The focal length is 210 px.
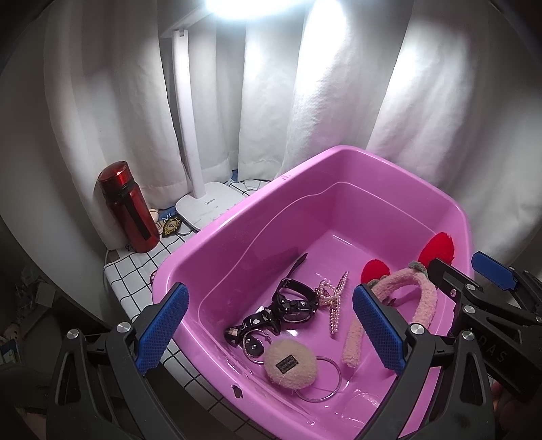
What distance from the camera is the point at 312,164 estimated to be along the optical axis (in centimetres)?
25.9

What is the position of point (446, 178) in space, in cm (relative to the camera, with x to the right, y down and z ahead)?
(29.1, -8.1, 24.5)

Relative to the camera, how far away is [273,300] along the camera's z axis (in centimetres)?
28.7

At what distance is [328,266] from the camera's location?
0.365 meters

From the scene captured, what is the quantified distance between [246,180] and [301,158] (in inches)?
9.60

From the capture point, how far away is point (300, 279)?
0.346 m

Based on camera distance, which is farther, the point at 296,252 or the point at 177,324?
the point at 296,252

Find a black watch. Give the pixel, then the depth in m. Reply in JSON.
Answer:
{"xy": [298, 303], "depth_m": 0.264}

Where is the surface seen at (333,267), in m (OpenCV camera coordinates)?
(0.114, 0.075, 0.363)

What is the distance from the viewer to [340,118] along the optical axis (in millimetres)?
273

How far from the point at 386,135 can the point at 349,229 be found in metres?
0.195

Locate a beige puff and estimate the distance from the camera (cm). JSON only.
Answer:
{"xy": [290, 367], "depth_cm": 20.4}

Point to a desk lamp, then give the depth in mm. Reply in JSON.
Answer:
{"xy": [190, 135], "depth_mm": 354}

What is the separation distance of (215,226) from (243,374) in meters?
0.126

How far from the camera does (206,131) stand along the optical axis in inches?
15.63

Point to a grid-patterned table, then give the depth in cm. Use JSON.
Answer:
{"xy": [136, 274], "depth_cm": 33.2}

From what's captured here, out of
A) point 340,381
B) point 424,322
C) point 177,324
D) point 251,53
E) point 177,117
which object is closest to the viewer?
point 177,324

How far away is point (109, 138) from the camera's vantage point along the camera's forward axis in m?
0.293

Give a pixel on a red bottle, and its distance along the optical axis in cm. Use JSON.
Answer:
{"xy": [129, 210], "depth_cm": 29.8}

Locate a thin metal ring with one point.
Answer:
(330,382)

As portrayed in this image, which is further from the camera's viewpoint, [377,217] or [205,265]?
[377,217]

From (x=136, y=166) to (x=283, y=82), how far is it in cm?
35.5

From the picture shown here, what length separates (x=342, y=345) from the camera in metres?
0.264
